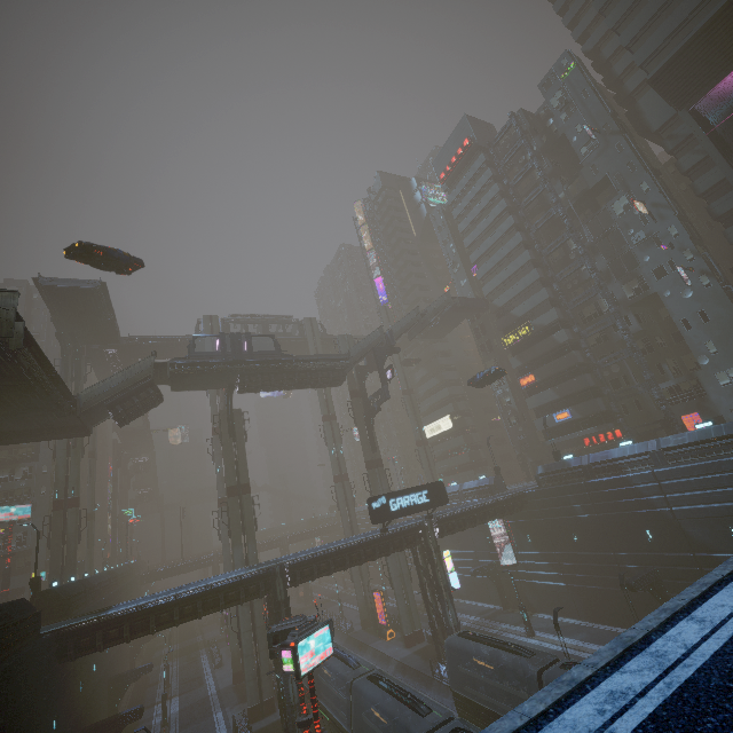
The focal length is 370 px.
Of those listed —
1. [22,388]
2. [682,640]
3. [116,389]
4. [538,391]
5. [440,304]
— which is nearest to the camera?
[682,640]

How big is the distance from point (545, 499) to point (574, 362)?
55.3ft

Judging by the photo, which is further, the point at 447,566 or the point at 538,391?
the point at 538,391

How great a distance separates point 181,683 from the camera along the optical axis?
43.4 m

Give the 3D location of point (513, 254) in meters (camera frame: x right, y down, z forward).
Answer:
(20.53, -15.58, 51.12)

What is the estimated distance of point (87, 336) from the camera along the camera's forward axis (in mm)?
44719

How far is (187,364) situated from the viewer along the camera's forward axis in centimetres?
3378

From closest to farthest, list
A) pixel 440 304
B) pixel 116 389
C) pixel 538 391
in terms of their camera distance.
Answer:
pixel 116 389
pixel 538 391
pixel 440 304

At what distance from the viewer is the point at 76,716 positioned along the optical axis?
24.5m

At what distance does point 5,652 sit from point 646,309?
5841 cm

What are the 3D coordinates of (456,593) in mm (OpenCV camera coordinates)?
(12243, 30957, 49906)

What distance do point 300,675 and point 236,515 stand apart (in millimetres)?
21164

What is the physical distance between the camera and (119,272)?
82.9 feet

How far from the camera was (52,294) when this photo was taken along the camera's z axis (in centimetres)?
3728

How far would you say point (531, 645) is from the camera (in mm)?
32062

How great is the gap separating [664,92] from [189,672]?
8293cm

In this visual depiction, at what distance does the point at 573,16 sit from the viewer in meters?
46.7

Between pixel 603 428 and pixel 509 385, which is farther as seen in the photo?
pixel 509 385

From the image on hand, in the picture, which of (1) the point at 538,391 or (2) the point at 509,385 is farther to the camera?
(2) the point at 509,385

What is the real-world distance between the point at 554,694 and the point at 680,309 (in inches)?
1771

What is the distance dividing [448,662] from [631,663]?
25.8 m

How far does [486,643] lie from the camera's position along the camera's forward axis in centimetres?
2262

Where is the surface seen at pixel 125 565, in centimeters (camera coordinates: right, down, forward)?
(-3895, 3211, 5922)
